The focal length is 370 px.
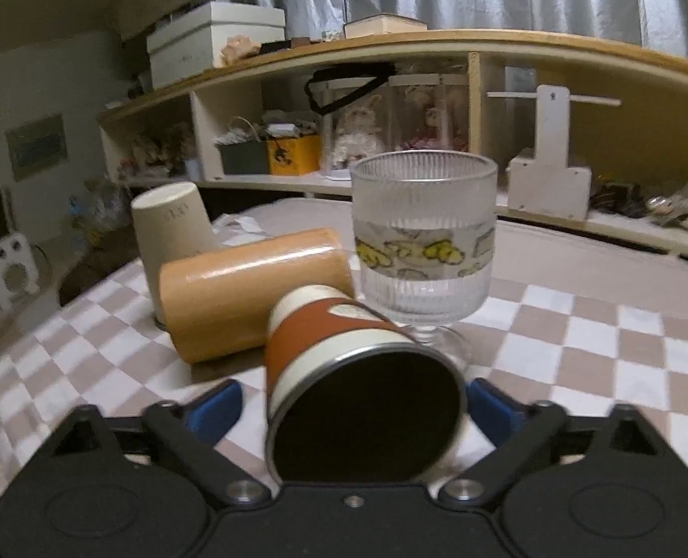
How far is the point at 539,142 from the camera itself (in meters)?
0.48

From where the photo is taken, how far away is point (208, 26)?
0.70 meters

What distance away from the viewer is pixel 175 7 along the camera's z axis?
108.5 centimetres

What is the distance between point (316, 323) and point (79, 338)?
0.907 ft

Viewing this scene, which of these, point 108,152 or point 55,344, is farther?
point 108,152

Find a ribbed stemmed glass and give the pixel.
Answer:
(423, 243)

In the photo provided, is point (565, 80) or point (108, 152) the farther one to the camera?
point (108, 152)

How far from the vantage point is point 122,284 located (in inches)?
14.51

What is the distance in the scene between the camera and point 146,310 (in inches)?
12.54

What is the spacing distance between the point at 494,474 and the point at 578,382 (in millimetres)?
178

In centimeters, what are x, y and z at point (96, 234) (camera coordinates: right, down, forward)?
(-92.6, -17.2, 117.1)

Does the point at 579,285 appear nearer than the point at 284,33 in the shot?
Yes

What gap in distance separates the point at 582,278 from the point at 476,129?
30.8 cm

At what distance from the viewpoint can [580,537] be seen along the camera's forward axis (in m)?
0.04

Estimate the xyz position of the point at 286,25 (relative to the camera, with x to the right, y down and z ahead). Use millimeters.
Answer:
(-173, -741, 902)

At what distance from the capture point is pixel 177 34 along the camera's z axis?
0.76 metres

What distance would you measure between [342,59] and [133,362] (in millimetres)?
612

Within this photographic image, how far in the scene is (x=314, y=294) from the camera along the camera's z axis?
0.20 m
